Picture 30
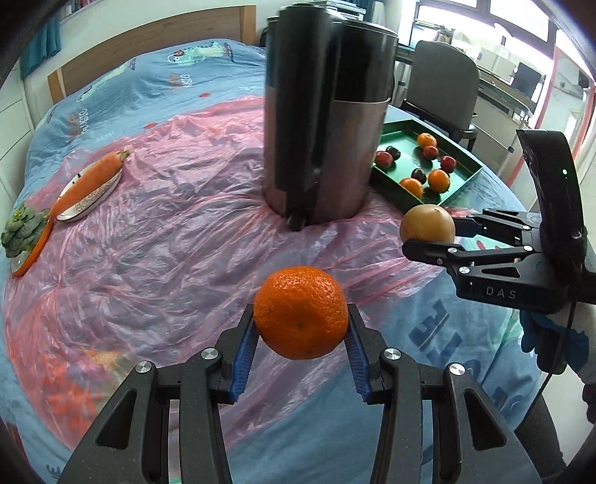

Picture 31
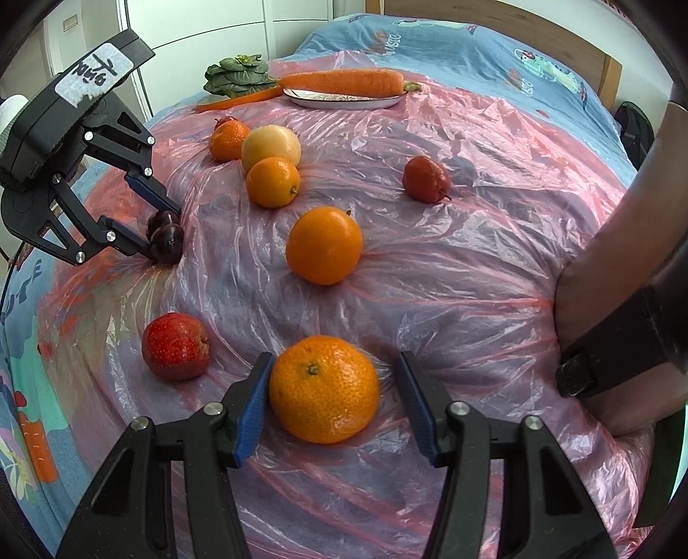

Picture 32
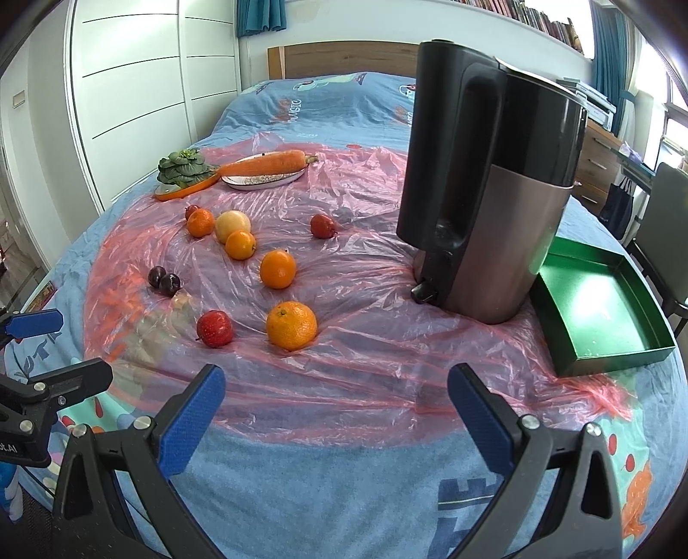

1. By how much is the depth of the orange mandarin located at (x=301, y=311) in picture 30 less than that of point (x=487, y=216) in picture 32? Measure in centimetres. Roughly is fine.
9 cm
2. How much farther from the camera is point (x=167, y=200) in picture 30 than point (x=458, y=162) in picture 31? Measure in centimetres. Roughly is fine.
9 cm
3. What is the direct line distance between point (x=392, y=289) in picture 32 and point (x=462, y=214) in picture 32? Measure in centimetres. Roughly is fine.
11 cm
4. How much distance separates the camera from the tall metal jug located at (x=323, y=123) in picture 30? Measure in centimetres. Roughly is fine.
18 cm
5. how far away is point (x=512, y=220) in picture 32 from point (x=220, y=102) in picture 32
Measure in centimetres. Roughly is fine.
189 cm
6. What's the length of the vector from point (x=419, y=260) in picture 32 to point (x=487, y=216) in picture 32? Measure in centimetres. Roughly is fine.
11 cm
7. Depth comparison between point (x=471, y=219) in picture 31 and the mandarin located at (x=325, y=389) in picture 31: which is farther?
Point (x=471, y=219) in picture 31
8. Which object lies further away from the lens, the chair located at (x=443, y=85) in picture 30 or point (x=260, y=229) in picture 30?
The chair located at (x=443, y=85) in picture 30
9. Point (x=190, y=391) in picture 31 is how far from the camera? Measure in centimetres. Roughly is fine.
11 cm
